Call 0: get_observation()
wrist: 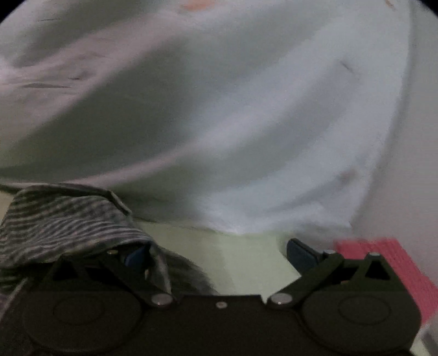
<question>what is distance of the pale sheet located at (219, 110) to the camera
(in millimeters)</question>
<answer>Around 309 mm</answer>
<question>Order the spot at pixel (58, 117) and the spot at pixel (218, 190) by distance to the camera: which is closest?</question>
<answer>The spot at pixel (58, 117)</answer>
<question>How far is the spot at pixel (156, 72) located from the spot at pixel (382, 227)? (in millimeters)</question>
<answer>Around 634 mm</answer>
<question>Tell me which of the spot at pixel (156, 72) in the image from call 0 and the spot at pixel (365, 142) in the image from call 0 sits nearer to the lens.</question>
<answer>The spot at pixel (156, 72) in the image from call 0</answer>
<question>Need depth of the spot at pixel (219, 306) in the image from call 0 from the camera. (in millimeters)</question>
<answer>Around 54 mm</answer>
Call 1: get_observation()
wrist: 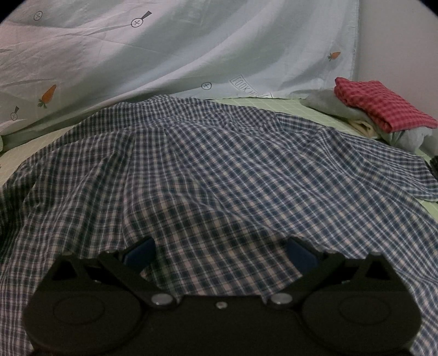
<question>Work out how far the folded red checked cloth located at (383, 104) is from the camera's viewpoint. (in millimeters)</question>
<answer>Around 309 mm</answer>
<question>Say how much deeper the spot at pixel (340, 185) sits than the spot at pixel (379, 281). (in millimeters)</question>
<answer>Around 147 mm</answer>
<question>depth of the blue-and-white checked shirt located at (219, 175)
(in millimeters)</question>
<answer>Around 226 mm</answer>
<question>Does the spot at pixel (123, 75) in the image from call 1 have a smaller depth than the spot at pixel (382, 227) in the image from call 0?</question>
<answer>Yes</answer>
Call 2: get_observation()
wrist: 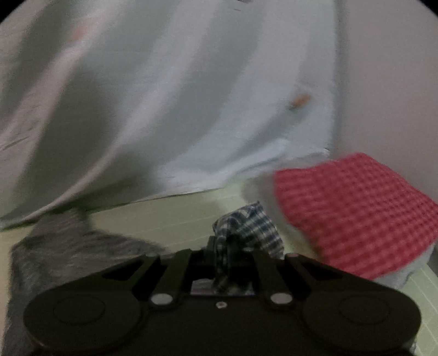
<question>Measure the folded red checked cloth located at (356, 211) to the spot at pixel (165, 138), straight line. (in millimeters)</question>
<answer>Around 339 mm</answer>
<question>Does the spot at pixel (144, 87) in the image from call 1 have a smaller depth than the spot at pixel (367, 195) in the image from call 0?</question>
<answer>Yes</answer>
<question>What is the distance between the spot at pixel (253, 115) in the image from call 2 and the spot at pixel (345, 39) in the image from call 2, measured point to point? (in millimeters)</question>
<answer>Around 329 mm</answer>
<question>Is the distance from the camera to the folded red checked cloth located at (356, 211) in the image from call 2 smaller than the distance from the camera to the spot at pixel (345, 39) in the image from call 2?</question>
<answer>Yes</answer>
